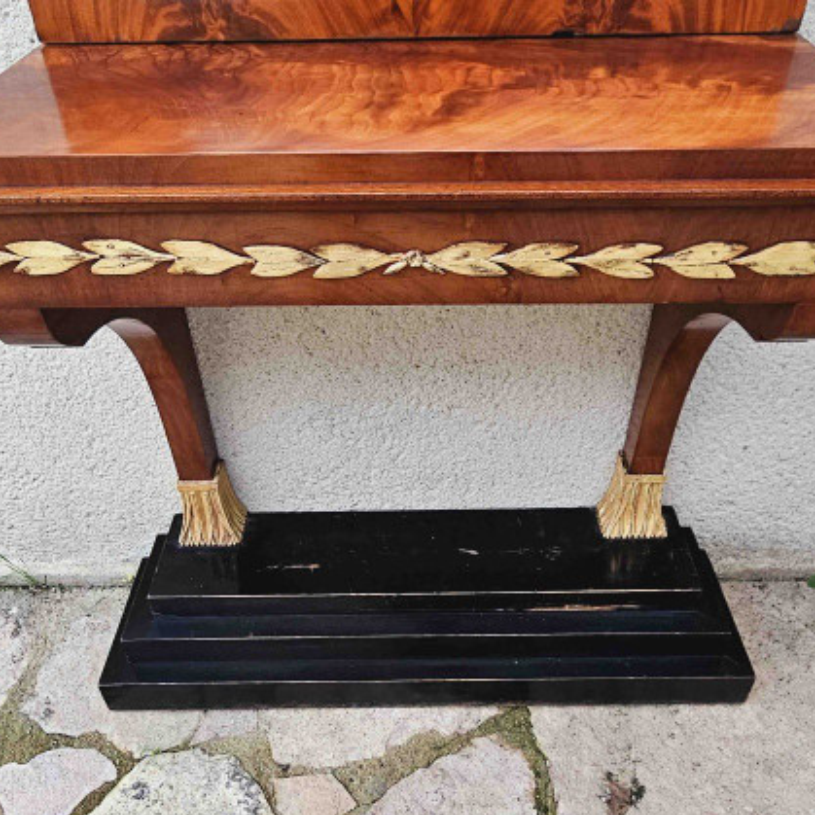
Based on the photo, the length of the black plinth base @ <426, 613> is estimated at 688 mm.
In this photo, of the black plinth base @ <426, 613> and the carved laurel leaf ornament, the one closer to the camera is the carved laurel leaf ornament.
